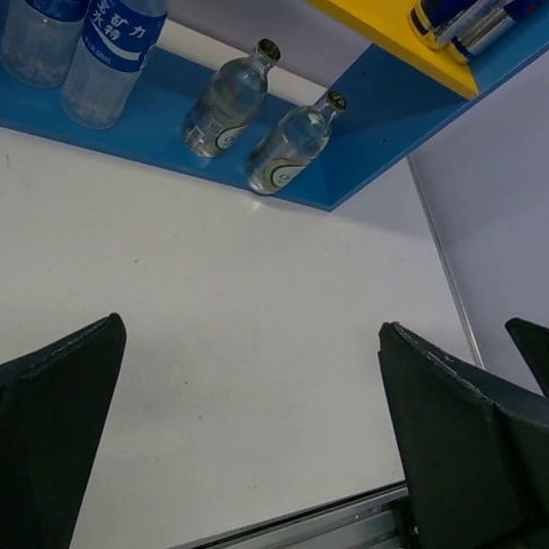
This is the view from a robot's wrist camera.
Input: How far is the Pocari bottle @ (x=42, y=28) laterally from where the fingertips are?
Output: 21 cm left
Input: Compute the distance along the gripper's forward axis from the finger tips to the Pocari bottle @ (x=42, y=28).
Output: approximately 36 cm
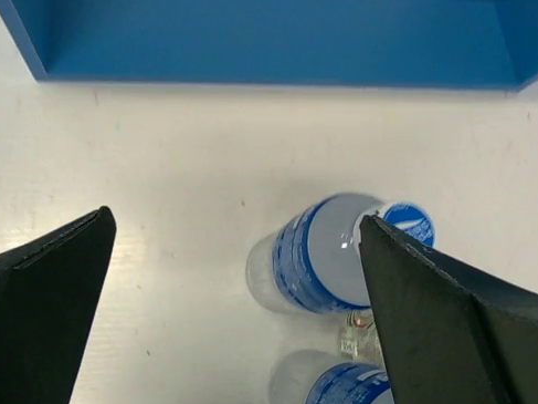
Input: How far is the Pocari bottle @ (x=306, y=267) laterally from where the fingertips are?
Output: 3 cm right
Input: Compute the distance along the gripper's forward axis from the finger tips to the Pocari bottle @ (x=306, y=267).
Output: approximately 2 cm
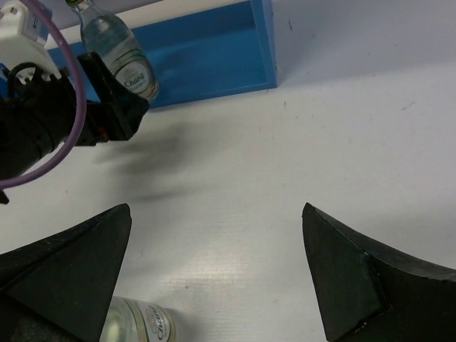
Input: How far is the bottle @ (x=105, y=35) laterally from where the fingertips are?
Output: 15 cm left
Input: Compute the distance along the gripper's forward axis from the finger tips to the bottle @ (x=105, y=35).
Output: approximately 29 cm
